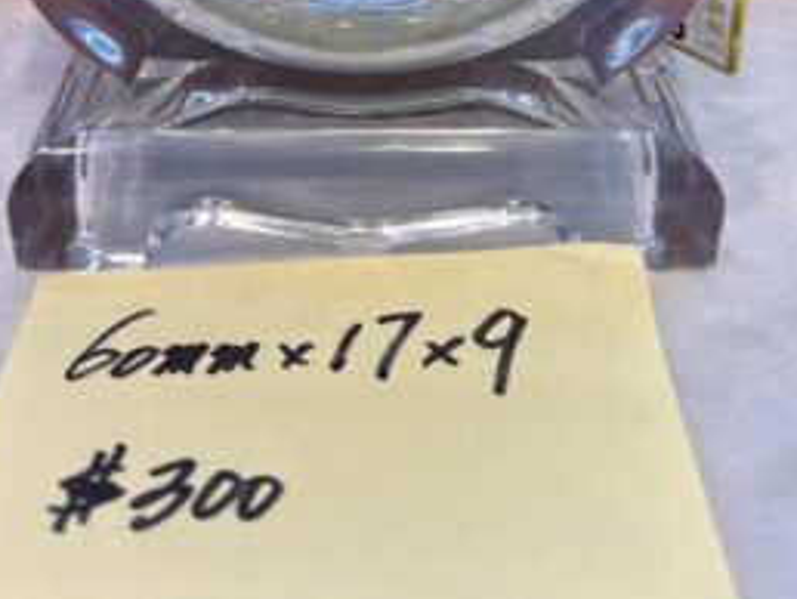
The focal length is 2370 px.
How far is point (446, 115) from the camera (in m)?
0.28
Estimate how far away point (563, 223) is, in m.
0.28
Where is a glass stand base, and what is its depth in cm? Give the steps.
Pixel: (362, 165)
Edge pixels: (16, 177), (702, 165)
Size in pixels = √((702 - 16)² + (177 - 165)²) = 686 px
Actual size ≈ 8.0 cm
Distance = focal length · actual size / size in pixels = 2370 · 8.0 / 686 = 27.6 cm
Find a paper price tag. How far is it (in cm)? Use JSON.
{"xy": [721, 7], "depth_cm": 30.2}
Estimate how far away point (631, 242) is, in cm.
27.5
